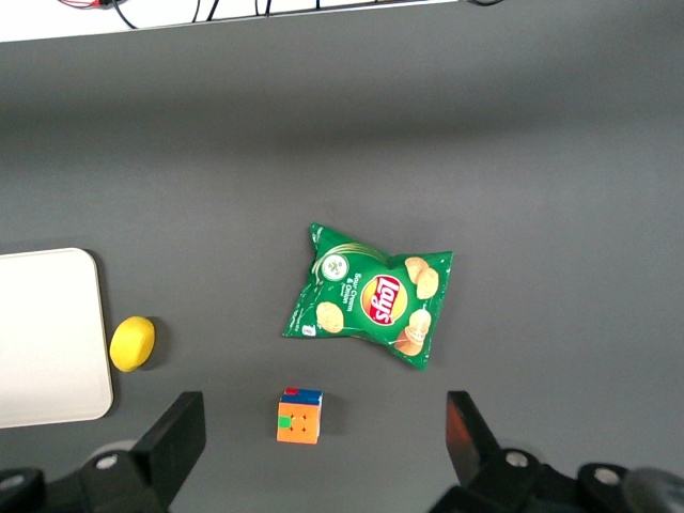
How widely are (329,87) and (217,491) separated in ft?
2.010

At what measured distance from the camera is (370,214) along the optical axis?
0.600 m

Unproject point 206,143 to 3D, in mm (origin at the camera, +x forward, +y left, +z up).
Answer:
(608, 203, 157)

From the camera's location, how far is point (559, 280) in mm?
590

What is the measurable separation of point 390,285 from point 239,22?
0.424 meters

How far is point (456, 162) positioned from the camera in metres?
0.589

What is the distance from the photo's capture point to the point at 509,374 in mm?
600

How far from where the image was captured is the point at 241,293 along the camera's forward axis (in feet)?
2.028

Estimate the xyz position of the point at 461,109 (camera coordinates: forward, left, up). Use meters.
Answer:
(0.585, -0.155, 0.198)

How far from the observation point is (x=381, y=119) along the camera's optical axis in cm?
59.2

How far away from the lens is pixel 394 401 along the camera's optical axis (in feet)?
1.994

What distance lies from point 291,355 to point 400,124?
364mm

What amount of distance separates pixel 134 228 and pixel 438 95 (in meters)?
0.475

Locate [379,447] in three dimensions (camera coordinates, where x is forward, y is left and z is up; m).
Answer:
(0.612, -0.045, -0.279)

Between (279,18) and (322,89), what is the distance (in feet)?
0.376

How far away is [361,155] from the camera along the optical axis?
59.6 cm

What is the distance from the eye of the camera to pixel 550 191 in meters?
0.585

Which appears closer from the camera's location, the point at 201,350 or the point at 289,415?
the point at 289,415

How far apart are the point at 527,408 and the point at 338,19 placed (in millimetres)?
606
